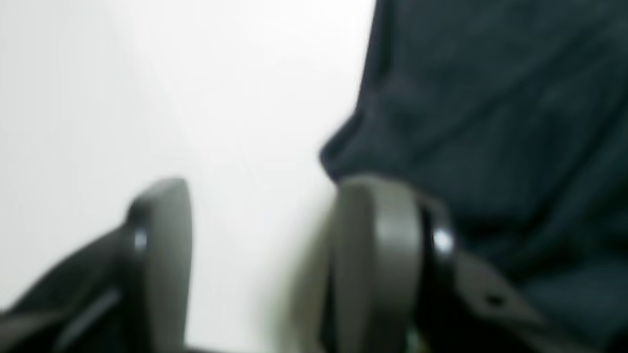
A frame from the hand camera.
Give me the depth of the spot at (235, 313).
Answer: 172 mm.
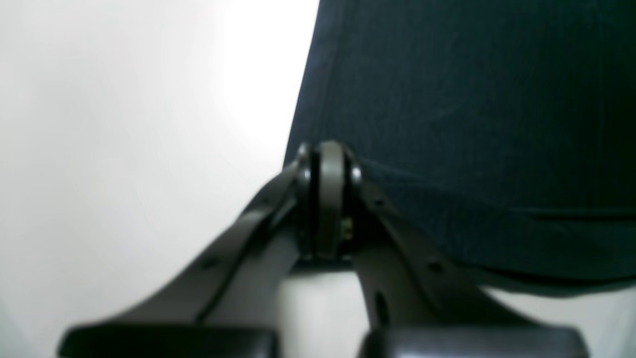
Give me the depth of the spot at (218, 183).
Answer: 172 mm.
